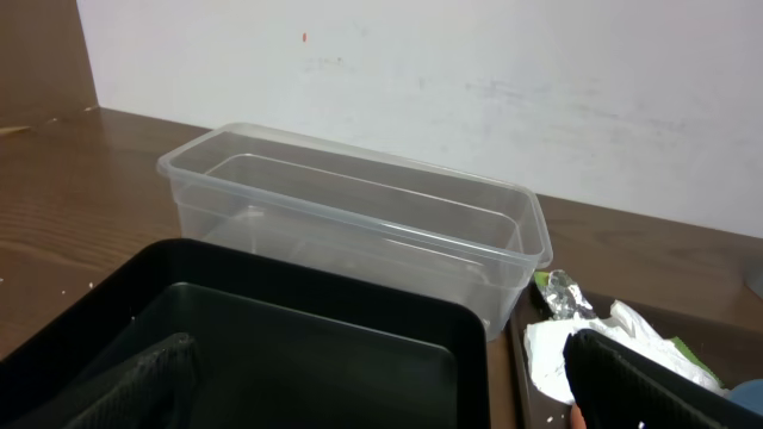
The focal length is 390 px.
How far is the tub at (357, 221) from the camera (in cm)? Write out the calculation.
True size ≈ 31.4 cm
Edge pixels: (171, 151), (532, 272)
Size in the image = √((532 − 171)² + (272 − 151)²) = 381 px
Distance from the camera = focal length × true size ÷ size in the image = 390 × 31.4 ÷ 381 = 32.1 cm
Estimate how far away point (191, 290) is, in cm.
32.5
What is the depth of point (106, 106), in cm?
64.7
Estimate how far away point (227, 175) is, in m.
0.408
